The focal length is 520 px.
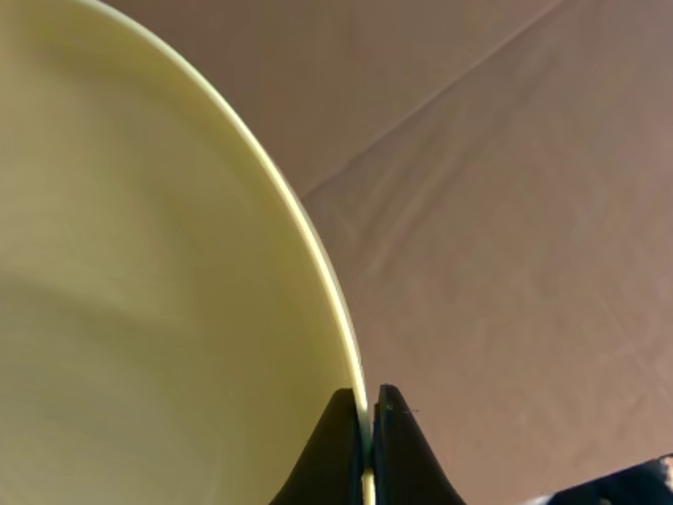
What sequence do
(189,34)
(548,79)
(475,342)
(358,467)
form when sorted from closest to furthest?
(358,467)
(548,79)
(189,34)
(475,342)

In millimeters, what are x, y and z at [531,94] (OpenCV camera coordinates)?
(153, -124, 393)

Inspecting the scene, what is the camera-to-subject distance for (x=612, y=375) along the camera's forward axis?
0.473m

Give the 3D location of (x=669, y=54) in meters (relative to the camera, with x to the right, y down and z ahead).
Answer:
(0.239, -0.142, 0.354)

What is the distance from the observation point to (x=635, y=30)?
1.164ft

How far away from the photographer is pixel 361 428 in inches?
3.25

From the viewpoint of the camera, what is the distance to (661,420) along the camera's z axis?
0.477 meters

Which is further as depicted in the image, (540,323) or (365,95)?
(540,323)

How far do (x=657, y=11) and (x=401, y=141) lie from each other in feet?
0.681

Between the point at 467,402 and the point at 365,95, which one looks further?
the point at 467,402

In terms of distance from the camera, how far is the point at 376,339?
53.0 cm

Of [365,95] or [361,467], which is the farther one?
[365,95]

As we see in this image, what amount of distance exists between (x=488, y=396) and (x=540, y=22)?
1.151 ft

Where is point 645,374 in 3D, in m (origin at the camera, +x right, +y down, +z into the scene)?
(0.285, 0.113, 0.463)

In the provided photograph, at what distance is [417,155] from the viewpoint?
1.448 feet

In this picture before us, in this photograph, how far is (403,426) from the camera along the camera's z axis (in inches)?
2.99

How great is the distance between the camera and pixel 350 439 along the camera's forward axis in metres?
0.074

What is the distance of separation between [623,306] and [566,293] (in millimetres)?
49

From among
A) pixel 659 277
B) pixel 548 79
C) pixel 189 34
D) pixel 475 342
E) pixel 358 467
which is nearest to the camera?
pixel 358 467

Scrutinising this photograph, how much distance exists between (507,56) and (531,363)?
28.5 cm

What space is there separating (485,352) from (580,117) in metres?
0.235

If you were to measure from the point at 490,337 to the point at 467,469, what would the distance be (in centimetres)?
17.2

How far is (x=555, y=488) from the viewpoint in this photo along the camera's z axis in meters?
0.546
